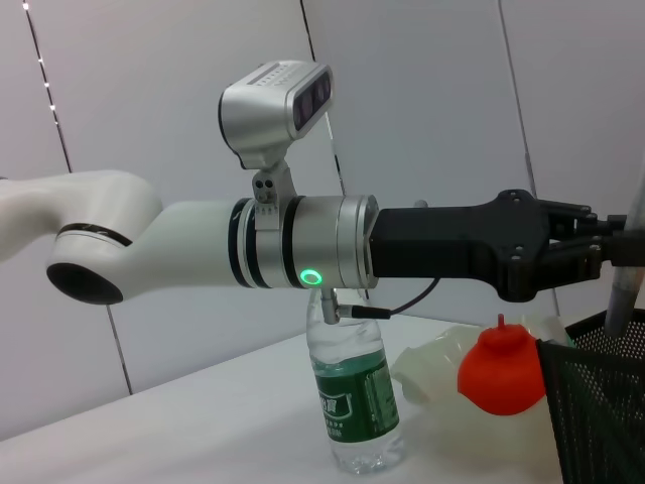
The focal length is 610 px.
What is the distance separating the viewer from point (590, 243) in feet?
1.116

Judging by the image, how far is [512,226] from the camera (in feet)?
1.161

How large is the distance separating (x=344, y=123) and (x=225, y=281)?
60.5 cm

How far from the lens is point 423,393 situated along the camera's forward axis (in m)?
0.511

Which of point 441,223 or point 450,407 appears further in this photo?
point 450,407

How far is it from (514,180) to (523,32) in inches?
6.27

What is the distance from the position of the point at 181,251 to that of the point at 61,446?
1.452ft

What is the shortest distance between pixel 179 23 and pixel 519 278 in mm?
726

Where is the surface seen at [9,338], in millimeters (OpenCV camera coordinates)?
(-416, 123, 801)

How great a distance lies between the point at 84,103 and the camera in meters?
0.838

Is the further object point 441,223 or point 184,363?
point 184,363

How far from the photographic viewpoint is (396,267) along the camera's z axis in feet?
1.231

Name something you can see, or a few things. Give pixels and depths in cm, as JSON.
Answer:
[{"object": "bottle", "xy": [353, 388], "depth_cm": 47.5}]

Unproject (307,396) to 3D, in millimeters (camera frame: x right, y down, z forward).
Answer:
(-25, 174, 696)

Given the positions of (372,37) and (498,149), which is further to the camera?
(372,37)

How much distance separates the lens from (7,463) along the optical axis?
27.48 inches

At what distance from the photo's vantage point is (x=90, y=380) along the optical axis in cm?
84.8

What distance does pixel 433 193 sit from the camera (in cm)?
82.6
